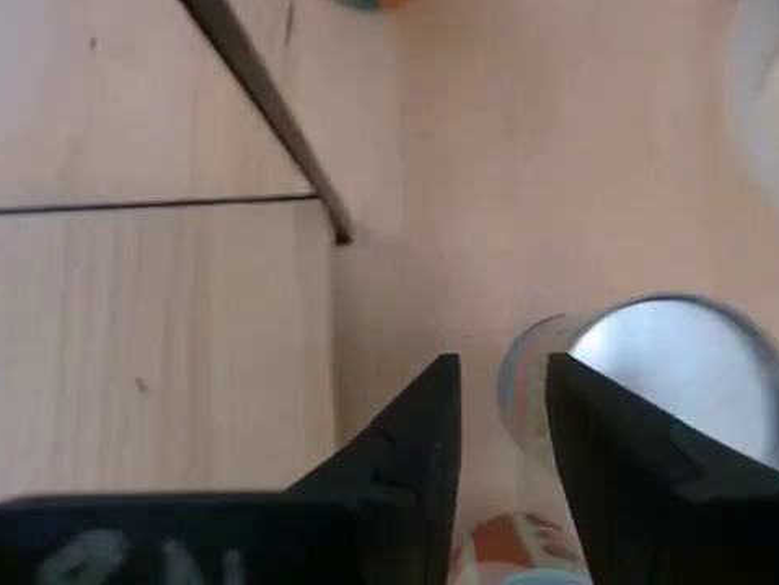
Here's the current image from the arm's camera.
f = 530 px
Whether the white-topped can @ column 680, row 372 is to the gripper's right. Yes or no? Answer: yes
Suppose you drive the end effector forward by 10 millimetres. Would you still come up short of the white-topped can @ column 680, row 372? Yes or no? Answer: yes
